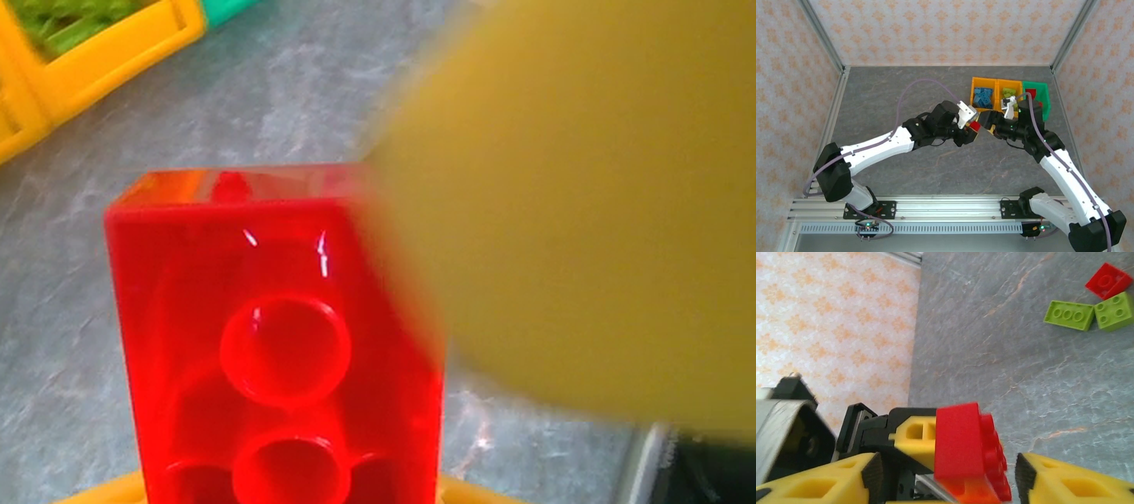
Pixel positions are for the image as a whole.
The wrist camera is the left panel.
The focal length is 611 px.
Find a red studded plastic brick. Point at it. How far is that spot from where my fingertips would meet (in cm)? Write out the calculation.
Where the fingertips would meet: pixel (296, 500), depth ≈ 9.4 cm
Red studded plastic brick: pixel (281, 413), depth ≈ 6.0 cm
Forward = object depth − fingertip depth = 6.0 − 9.4 = -3.4 cm
Right of the fingertips ≈ -0.2 cm
Down from the fingertips ≈ -2.1 cm
Straight-line distance = √(forward² + right² + down²) = √((-3.4)² + (-0.2)² + (-2.1)²) = 4.0 cm
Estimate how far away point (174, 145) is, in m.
0.367
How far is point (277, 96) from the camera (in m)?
0.405
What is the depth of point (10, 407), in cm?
27.9
